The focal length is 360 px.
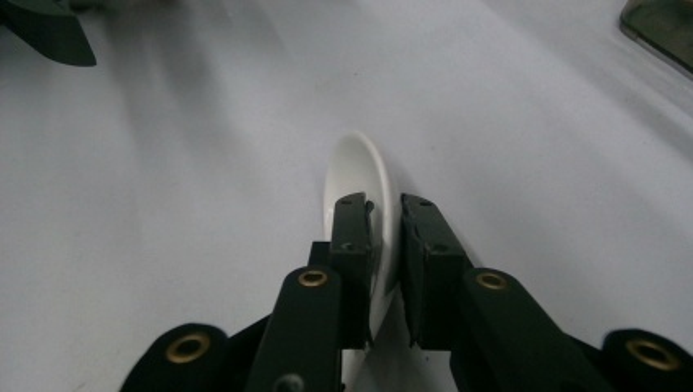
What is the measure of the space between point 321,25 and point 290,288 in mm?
150

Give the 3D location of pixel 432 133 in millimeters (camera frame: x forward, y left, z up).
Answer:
(136, -33, 25)

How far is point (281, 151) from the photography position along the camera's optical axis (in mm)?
141

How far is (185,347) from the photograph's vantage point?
0.181ft

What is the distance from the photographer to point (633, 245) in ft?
0.353

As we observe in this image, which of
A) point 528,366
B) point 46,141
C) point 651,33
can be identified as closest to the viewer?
point 528,366

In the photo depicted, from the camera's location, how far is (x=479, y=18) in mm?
163

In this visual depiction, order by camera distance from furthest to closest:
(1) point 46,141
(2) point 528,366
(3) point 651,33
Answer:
1. (1) point 46,141
2. (3) point 651,33
3. (2) point 528,366

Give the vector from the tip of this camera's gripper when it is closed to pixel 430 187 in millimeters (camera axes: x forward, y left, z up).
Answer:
(13, -21, 12)

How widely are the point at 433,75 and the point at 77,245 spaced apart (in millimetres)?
156

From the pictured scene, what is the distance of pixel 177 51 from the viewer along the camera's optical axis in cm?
17.9

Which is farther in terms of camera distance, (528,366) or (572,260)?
(572,260)

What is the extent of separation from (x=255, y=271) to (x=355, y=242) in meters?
0.057

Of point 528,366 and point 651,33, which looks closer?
point 528,366

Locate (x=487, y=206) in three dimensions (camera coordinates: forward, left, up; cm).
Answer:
(11.9, -4.8, -0.3)

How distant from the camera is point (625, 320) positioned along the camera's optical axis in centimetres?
9.9

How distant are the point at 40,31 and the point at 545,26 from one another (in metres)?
0.182

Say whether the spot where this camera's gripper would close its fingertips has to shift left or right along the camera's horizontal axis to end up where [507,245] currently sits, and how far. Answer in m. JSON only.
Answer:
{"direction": "right", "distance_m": 0.043}

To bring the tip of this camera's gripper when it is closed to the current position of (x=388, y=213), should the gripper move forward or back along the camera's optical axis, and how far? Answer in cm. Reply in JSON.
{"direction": "back", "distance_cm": 2.5}

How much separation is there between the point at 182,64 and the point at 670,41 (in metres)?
0.207

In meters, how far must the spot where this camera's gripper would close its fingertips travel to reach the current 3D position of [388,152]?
0.034

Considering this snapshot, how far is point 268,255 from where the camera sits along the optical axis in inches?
4.77

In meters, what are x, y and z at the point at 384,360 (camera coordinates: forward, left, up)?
(0.102, -0.011, -0.047)

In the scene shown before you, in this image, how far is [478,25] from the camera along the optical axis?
0.528 feet

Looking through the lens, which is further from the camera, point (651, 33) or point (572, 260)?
point (651, 33)

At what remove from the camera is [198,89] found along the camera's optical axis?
16.4 centimetres

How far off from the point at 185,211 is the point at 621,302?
0.478 ft
